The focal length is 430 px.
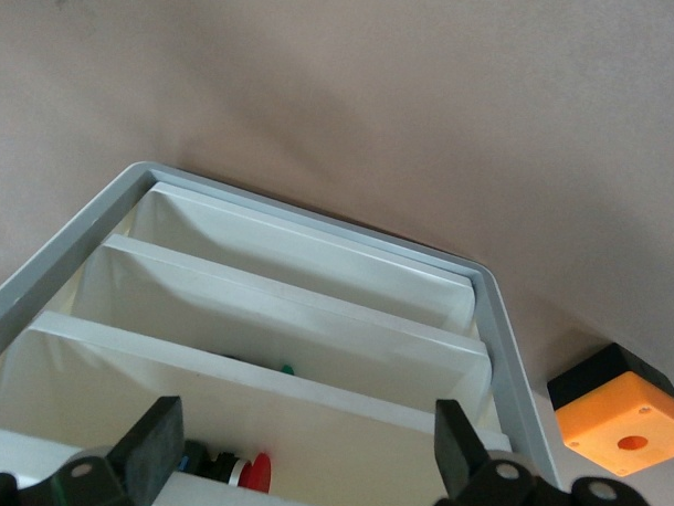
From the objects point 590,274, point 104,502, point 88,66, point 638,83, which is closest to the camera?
point 104,502

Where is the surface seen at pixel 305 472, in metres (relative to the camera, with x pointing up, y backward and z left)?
(-0.133, -0.256, 0.019)

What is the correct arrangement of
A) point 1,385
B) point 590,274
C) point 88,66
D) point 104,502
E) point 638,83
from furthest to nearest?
1. point 590,274
2. point 88,66
3. point 638,83
4. point 1,385
5. point 104,502

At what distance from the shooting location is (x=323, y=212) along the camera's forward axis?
1.102 ft

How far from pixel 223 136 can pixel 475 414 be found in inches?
10.07

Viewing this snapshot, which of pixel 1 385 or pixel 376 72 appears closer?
pixel 1 385

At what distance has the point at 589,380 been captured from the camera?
37.0 cm

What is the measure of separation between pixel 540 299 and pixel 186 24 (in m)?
0.33

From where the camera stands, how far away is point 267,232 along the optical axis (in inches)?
12.63

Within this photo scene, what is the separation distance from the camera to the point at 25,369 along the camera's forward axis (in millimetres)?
204

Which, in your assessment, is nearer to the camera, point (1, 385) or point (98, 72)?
point (1, 385)

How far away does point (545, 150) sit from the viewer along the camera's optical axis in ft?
0.93

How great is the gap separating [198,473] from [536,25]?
0.33m

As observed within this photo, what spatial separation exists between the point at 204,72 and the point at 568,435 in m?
0.40

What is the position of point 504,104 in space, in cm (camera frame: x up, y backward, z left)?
(9.4, -27.2, -10.6)

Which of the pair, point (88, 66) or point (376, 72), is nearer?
point (376, 72)

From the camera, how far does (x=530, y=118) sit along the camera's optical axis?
0.27 metres

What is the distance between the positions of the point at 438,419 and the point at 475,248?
0.694 ft

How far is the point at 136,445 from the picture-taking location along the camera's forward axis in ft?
0.38

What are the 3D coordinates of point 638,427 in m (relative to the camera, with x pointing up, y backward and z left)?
(-0.137, -0.332, -0.237)

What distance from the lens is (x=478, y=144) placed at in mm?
288

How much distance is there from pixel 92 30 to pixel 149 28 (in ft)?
0.13

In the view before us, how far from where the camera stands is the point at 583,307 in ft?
1.15
